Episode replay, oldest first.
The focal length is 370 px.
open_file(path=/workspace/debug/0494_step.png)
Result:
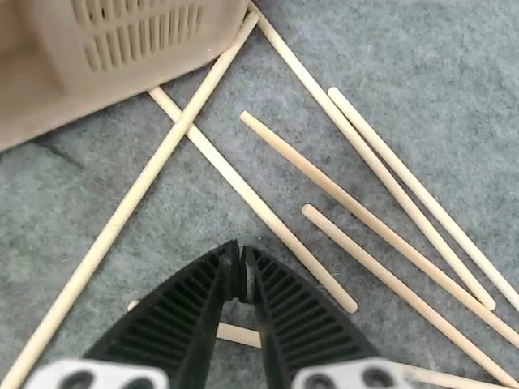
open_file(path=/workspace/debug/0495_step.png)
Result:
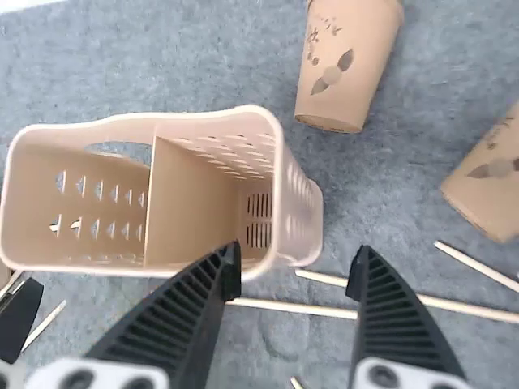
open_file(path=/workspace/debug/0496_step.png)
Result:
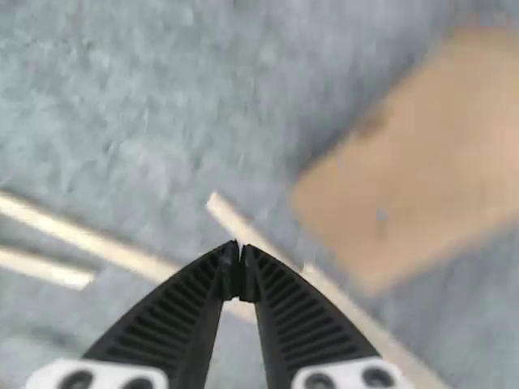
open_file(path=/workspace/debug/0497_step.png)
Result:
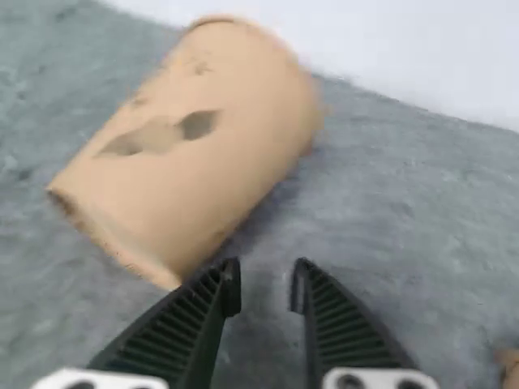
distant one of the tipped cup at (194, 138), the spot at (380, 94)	the spot at (380, 94)
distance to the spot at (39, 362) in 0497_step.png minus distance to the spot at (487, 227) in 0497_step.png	-5.9cm
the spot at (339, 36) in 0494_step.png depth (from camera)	19.3cm
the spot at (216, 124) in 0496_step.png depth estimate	17.1cm
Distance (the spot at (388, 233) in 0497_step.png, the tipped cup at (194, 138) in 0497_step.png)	11.4cm
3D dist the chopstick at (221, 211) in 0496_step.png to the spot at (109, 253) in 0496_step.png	5.8cm
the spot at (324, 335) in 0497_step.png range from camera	8.9cm
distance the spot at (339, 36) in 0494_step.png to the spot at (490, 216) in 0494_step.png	12.2cm
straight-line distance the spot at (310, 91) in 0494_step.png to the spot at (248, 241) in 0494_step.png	8.0cm
